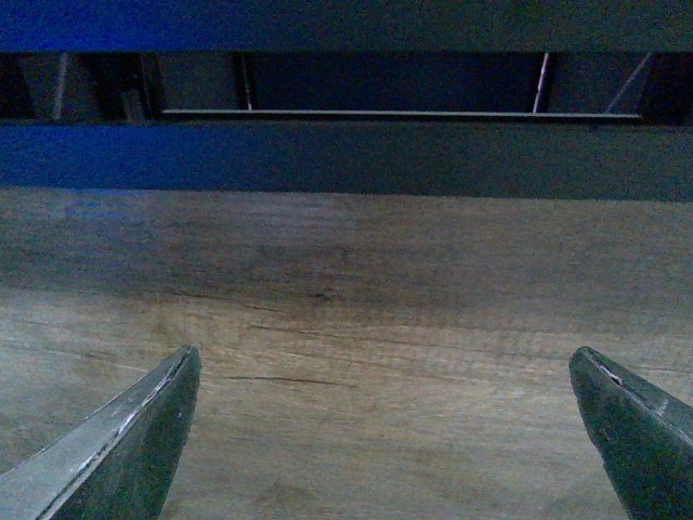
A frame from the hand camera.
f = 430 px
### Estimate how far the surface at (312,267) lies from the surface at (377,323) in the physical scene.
1.9 in

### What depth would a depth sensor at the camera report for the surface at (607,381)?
3.4 in

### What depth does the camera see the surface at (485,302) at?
9.1 in

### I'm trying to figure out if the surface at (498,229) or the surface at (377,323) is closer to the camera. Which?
the surface at (498,229)

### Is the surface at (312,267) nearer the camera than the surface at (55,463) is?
no

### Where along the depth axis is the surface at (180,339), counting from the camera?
10.3 in

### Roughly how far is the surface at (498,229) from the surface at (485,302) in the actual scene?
1.7 in

